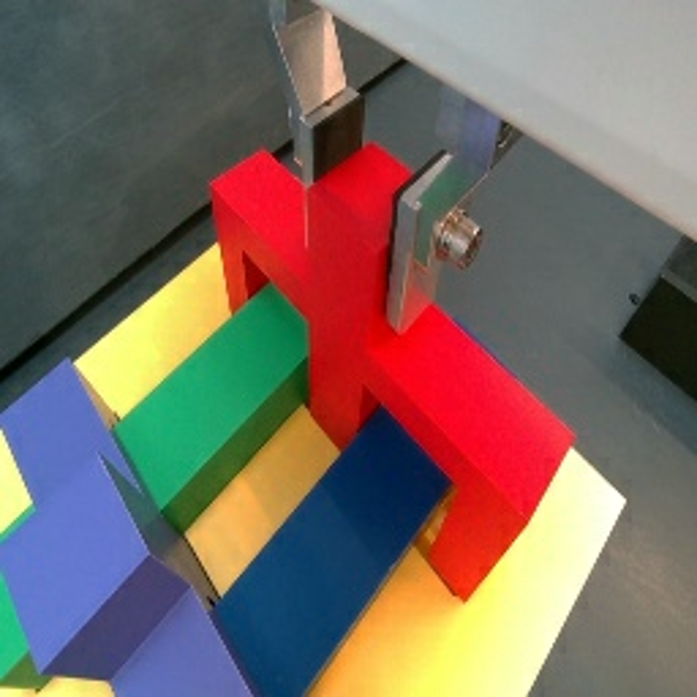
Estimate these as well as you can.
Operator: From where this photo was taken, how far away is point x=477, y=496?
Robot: ~143 millimetres
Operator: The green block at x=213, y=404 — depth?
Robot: ~185 millimetres
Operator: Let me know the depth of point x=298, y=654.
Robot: ~145 millimetres
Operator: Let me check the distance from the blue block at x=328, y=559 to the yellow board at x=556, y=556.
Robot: ~101 millimetres
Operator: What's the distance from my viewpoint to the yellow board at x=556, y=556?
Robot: ~182 millimetres
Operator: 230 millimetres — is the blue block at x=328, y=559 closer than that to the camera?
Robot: yes
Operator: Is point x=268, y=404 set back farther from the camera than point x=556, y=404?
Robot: no
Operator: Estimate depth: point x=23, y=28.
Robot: ~272 millimetres
